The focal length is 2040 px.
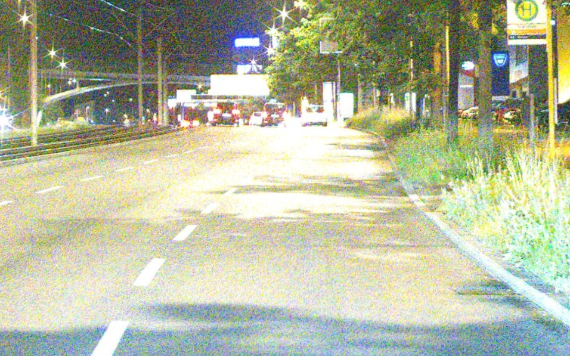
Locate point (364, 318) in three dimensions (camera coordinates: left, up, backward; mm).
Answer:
(-593, -1032, -15197)

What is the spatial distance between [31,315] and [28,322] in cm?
58

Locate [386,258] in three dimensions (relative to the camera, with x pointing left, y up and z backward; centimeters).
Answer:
(-104, -82, -2102)

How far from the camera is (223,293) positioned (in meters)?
17.0

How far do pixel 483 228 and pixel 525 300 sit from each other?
7.12 meters

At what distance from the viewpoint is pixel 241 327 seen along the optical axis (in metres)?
14.4

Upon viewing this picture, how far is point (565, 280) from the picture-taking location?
652 inches

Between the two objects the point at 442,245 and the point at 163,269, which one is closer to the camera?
the point at 163,269

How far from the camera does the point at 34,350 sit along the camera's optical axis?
522 inches

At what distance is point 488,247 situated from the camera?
69.7 ft

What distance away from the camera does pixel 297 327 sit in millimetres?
14461

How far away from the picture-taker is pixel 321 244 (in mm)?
23063

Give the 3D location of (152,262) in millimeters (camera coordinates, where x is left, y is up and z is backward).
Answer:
(1320, -838, -20366)

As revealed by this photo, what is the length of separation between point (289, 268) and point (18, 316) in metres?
5.09

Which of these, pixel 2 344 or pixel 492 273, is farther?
pixel 492 273

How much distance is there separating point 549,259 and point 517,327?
3272 millimetres

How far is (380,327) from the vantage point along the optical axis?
1448 centimetres

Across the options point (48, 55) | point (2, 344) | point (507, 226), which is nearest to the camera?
point (2, 344)

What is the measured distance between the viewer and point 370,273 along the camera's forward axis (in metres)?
19.1

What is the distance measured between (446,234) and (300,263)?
5504 mm

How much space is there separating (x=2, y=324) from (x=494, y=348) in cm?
355

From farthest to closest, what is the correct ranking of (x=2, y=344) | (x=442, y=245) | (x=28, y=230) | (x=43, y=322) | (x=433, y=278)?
(x=28, y=230), (x=442, y=245), (x=433, y=278), (x=43, y=322), (x=2, y=344)
